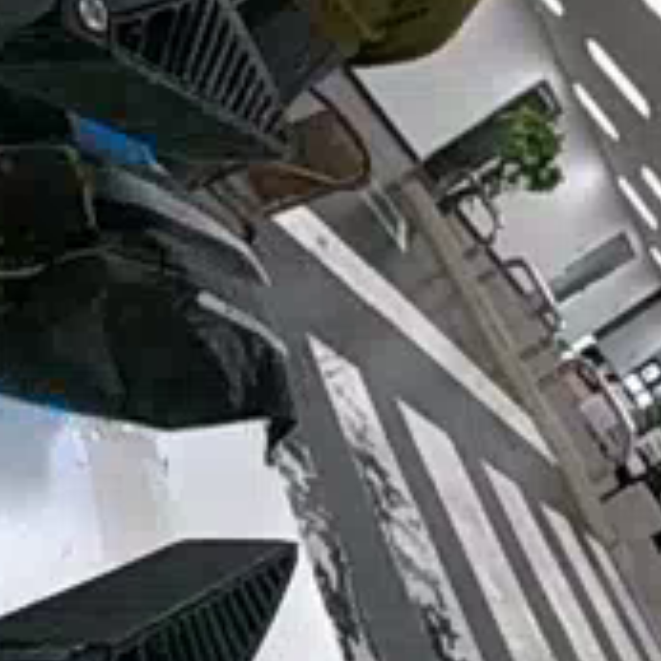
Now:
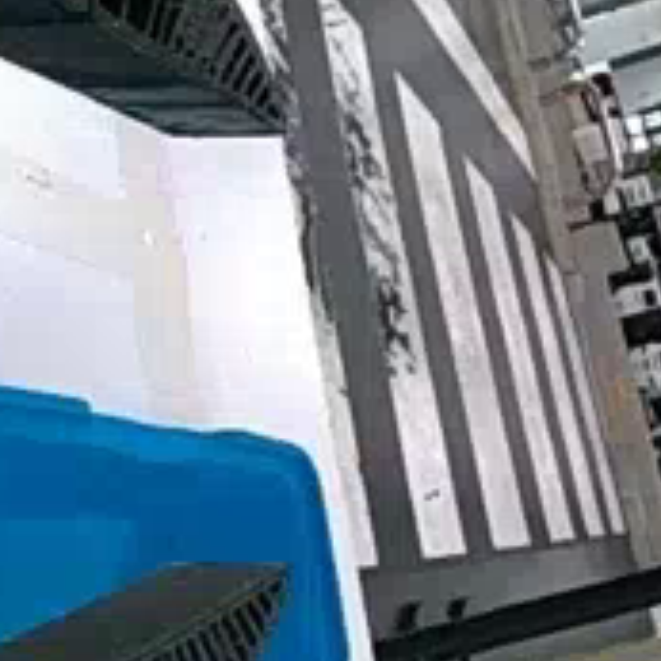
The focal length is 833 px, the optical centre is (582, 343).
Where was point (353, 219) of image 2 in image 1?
[386, 555]
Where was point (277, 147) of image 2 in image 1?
[292, 513]
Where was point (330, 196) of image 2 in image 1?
[359, 539]
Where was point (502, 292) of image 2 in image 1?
[548, 579]
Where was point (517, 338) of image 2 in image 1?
[574, 619]
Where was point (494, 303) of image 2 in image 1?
[544, 594]
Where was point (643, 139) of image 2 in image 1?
[646, 394]
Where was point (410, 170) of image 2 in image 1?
[433, 490]
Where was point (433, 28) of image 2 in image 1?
[422, 347]
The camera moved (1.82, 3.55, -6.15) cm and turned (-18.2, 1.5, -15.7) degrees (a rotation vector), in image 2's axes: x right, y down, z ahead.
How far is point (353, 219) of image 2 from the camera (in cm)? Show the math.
Same point in image 1: (386, 555)
Lens distortion: small
Corrected for the turn = (386, 555) rotated by (18.2, -1.5, 15.7) degrees = (353, 227)
Parallax in y = 227 − 219 = 8 px, too small to triangulate
Estimated depth ≈ 288.1 cm
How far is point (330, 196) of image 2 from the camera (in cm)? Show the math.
Same point in image 1: (359, 539)
Lens distortion: small
Corrected for the turn = (359, 539) rotated by (18.2, -1.5, 15.7) degrees = (330, 204)
Parallax in y = 204 − 196 = 8 px, too small to triangulate
Estimated depth ≈ 274.1 cm
